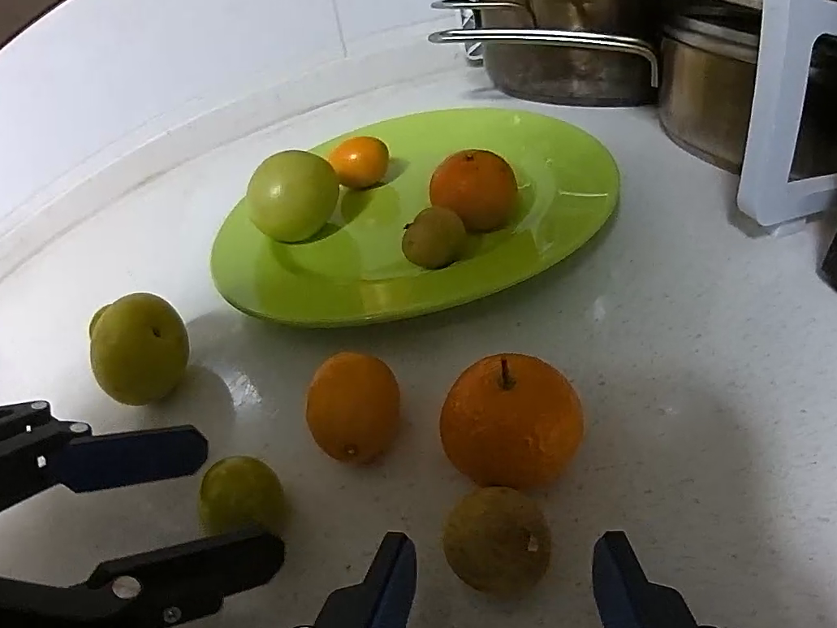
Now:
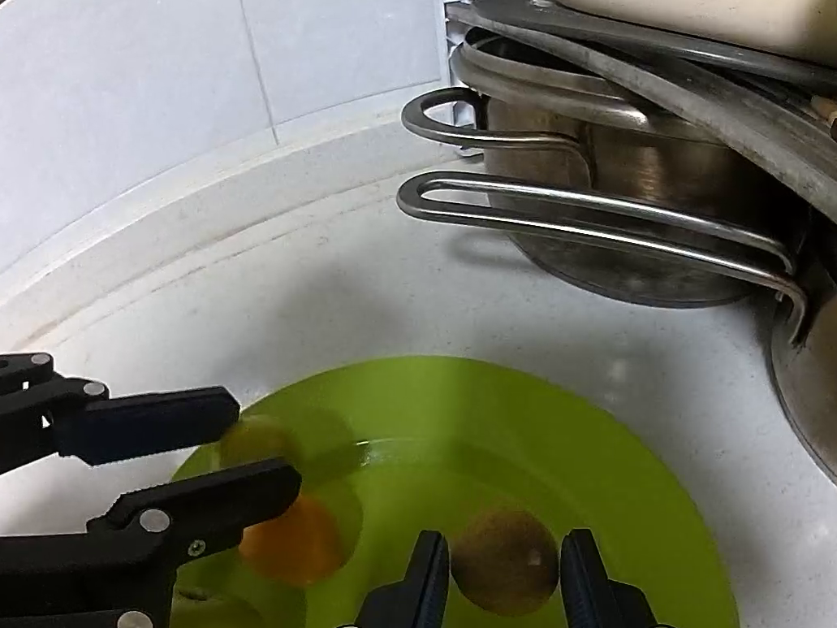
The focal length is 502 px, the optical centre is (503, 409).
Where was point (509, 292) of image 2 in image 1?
[499, 109]
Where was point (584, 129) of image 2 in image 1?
[530, 0]
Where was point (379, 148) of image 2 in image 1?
[413, 56]
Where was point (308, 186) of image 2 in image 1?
[366, 81]
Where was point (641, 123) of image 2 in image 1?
out of view
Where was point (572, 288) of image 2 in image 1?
[539, 105]
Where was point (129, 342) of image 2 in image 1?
[235, 161]
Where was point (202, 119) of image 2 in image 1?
[295, 35]
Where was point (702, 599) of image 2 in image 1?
[602, 166]
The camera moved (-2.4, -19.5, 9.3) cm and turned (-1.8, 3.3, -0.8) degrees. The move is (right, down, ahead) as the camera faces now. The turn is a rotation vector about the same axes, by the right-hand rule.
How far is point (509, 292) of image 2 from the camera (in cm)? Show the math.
Match in image 1: (499, 109)
Lens distortion: too large to triangulate
Depth by eye ≈ 25.4 cm
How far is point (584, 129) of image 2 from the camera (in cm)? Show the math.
Match in image 1: (530, 0)
Lens distortion: too large to triangulate
Depth by eye ≈ 17.2 cm
